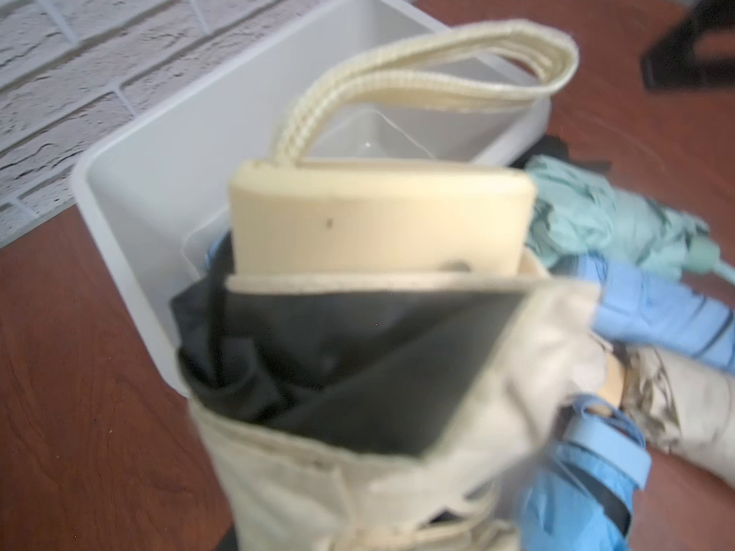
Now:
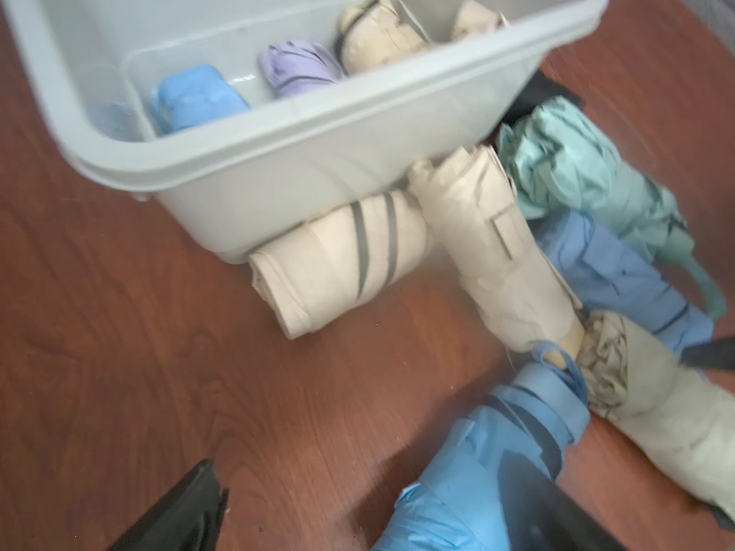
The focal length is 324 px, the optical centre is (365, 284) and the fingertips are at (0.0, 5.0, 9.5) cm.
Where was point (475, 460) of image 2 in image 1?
[541, 528]
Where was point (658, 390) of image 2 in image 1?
[714, 419]
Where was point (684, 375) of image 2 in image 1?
out of view
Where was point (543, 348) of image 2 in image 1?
[582, 401]
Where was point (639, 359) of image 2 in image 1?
[683, 391]
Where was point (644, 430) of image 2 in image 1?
[714, 461]
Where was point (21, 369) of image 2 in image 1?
[156, 510]
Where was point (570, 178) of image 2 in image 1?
[567, 232]
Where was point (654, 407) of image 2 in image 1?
[716, 436]
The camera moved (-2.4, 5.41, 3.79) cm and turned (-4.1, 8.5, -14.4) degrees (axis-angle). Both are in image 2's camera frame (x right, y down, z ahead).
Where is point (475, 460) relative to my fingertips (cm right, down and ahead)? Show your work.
In image 1: (541, 528)
Lens distortion: small, but non-square pixels can throw off triangulation
Depth by eye ~ 19.2 cm
Right of the camera ~ 6.6 cm
Down from the camera ~ 9.8 cm
Offset = (right, down, depth) - fingertips = (6.6, 9.8, 19.2) - (0.0, 5.0, 9.5) = (6.6, 4.8, 9.7) cm
Is that point where the fingertips would close? no
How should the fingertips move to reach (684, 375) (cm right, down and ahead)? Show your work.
In image 1: out of view, so can't triangulate
Depth by eye ~ 22.5 cm
Right of the camera ~ 22.4 cm
Down from the camera ~ 6.0 cm
Offset = (right, down, depth) - fingertips = (22.4, 6.0, 22.5) - (0.0, 5.0, 9.5) = (22.4, 1.0, 13.0) cm
Is that point where the fingertips would close? no
